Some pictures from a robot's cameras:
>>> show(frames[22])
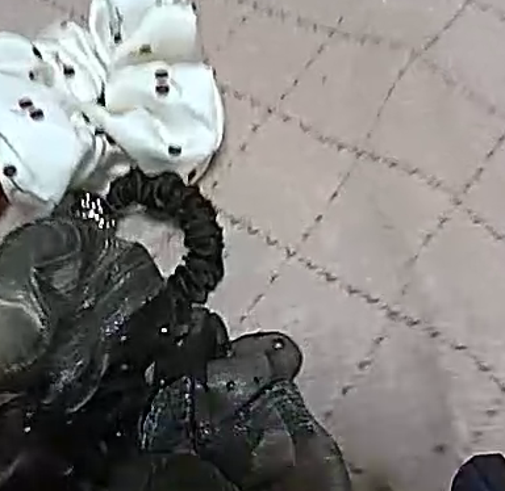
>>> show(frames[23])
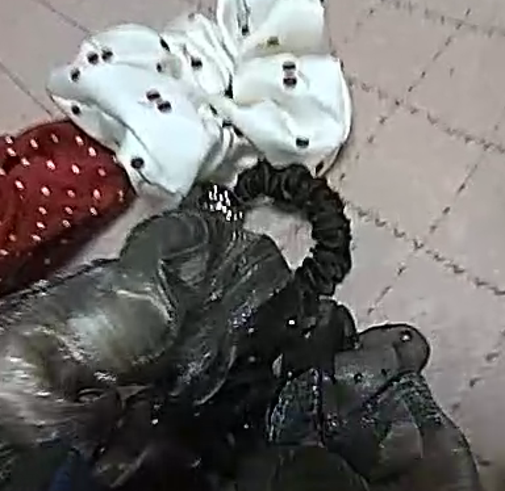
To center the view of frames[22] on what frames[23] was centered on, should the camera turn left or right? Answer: Left.
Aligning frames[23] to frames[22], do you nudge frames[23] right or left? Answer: Left.
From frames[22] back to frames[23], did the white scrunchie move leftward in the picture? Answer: No.
